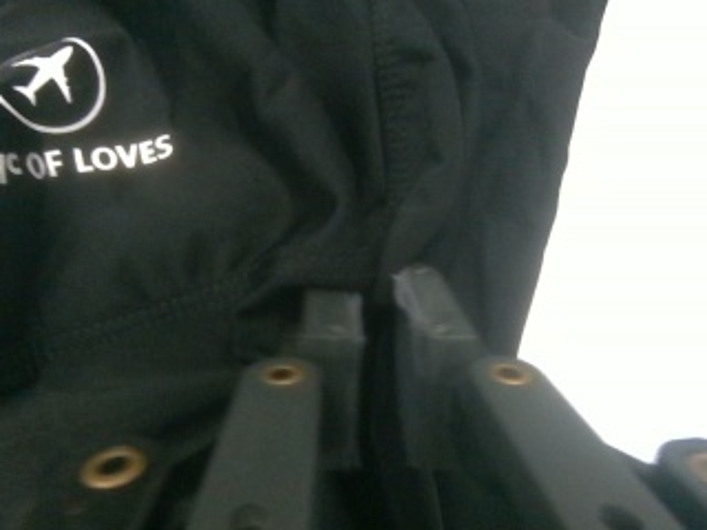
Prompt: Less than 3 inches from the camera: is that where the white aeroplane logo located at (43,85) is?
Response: no

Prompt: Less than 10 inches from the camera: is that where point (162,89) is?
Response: yes

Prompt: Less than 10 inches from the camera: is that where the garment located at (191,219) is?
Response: yes

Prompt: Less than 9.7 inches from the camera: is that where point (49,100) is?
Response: yes

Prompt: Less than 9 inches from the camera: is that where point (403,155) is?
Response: yes

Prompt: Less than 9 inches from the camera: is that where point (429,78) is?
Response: yes

